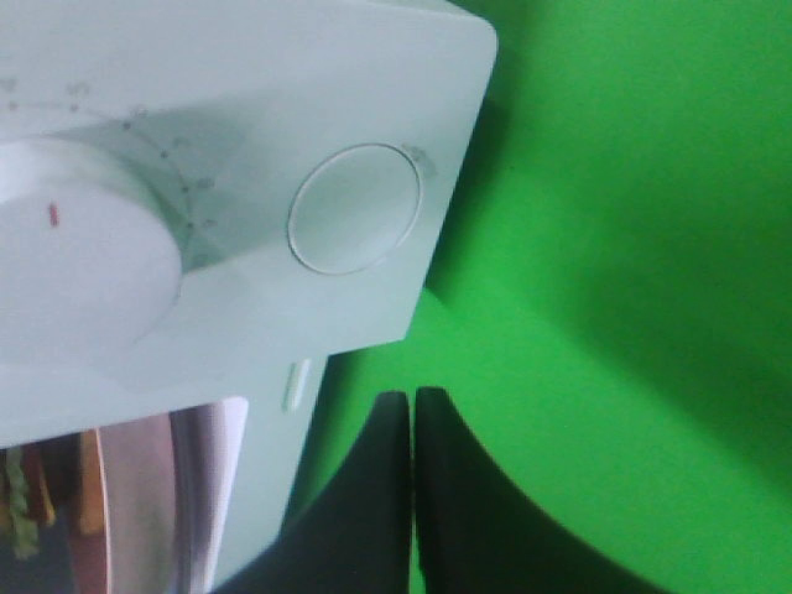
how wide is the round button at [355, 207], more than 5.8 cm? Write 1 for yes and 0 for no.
0
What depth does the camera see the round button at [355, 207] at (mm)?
Around 141 mm.
